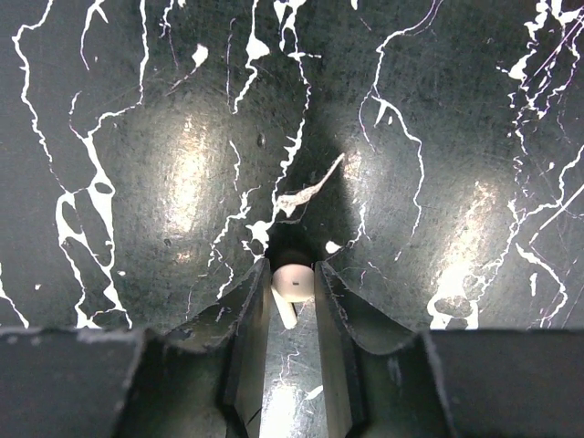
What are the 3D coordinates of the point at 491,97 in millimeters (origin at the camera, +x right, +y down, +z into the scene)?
(75, -48, 135)

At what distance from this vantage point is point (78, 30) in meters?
0.129

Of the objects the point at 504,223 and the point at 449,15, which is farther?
the point at 504,223

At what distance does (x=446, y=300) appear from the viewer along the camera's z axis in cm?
15.9

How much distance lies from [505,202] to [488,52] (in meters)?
0.059

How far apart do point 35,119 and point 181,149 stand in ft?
0.189

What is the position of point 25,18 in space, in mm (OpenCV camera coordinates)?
(-98, -74, 128)

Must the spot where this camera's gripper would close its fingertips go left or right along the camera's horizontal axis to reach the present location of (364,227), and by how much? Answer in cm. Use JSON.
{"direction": "right", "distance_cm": 3.1}

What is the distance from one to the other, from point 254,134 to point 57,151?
0.260 feet

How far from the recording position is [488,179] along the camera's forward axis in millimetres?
143

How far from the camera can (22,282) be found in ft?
0.515

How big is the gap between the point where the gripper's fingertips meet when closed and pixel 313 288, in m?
0.012

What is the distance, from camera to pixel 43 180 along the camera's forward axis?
0.473 feet

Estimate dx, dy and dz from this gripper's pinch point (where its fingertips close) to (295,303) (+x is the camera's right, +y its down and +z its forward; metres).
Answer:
(0.002, 0.016, 0.010)

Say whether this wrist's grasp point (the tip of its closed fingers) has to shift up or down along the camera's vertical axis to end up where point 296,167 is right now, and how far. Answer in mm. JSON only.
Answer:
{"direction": "up", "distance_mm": 41}

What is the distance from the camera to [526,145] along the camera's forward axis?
0.458 ft

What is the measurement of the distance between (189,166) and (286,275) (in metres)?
0.058

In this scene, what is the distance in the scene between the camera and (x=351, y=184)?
0.144m

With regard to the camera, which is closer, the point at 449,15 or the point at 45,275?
the point at 449,15

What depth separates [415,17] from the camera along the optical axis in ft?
0.418

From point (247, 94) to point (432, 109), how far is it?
7.1 centimetres

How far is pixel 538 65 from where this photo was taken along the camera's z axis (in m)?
0.132

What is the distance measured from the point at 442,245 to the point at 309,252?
5.6cm

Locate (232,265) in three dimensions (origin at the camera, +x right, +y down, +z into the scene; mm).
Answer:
(-27, 19, 154)

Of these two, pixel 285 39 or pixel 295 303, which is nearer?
pixel 285 39
